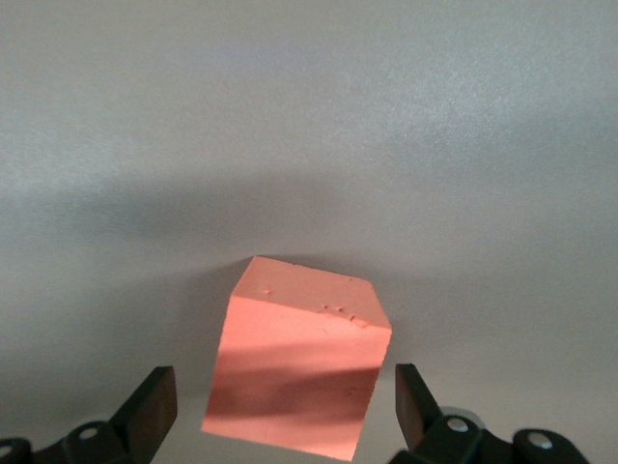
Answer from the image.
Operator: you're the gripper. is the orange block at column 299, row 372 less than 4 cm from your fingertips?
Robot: Yes.
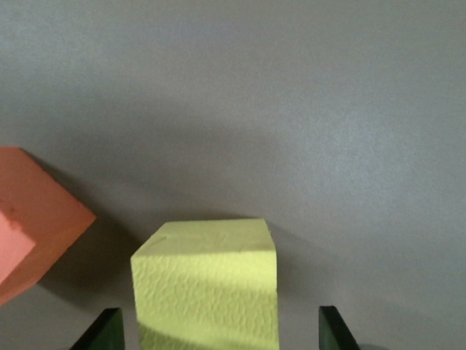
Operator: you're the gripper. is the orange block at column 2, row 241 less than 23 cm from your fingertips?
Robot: Yes.
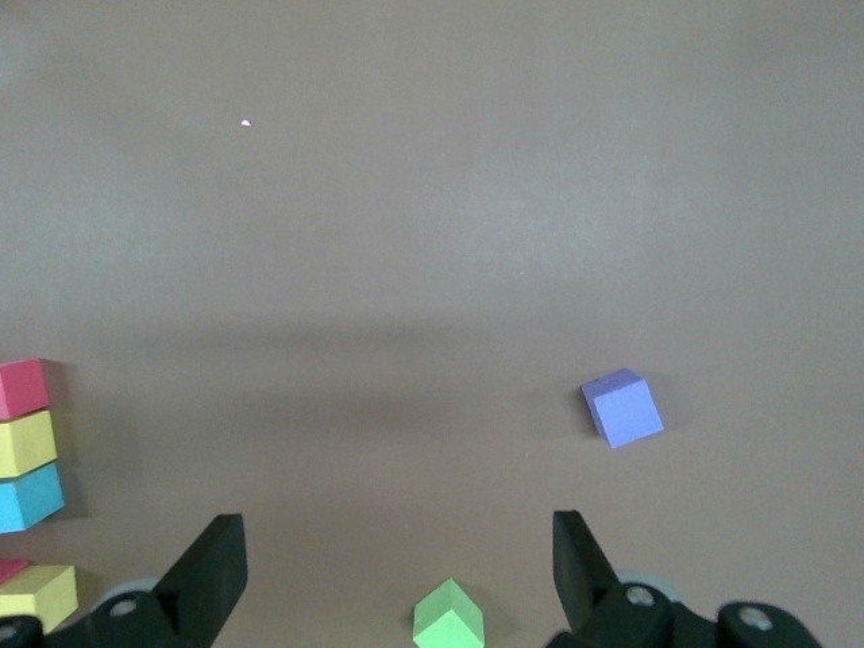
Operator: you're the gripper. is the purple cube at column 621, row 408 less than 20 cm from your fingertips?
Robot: No.
